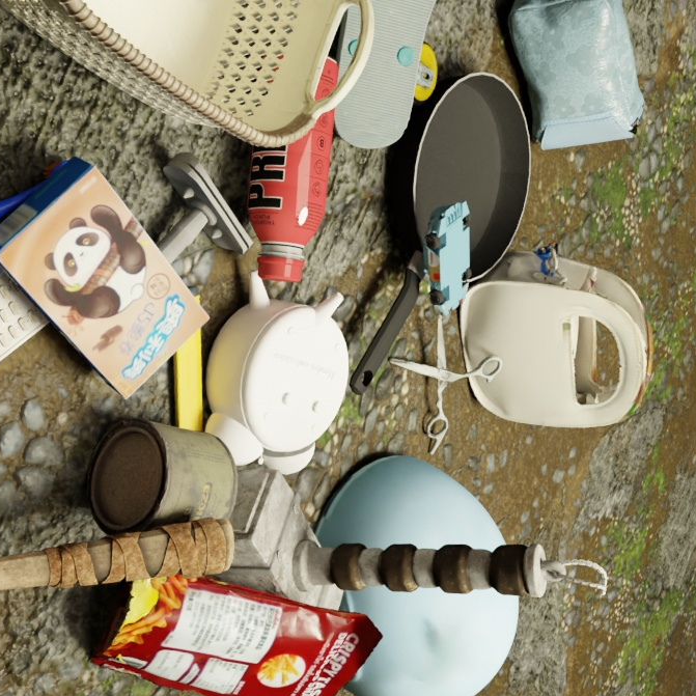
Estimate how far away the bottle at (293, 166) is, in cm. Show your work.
Edge pixels: (323, 66), (298, 281)
True size: about 17.2 cm
Size in the image = sqrt((323 - 298)^2 + (281 - 66)^2) = 216 px
Focal length: about 950 px
Distance = focal length * true size / size in the image = 950 * 17.2 / 216 = 75.6 cm
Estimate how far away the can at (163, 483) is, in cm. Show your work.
Edge pixels: (88, 476), (238, 476)
True size: about 11.3 cm
Size in the image = 238 - 88 = 150 px
Distance = focal length * true size / size in the image = 950 * 11.3 / 150 = 71.6 cm
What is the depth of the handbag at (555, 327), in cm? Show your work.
Edge pixels: (460, 337), (650, 337)
True size: about 20.4 cm
Size in the image = 650 - 460 = 190 px
Distance = focal length * true size / size in the image = 950 * 20.4 / 190 = 102.0 cm
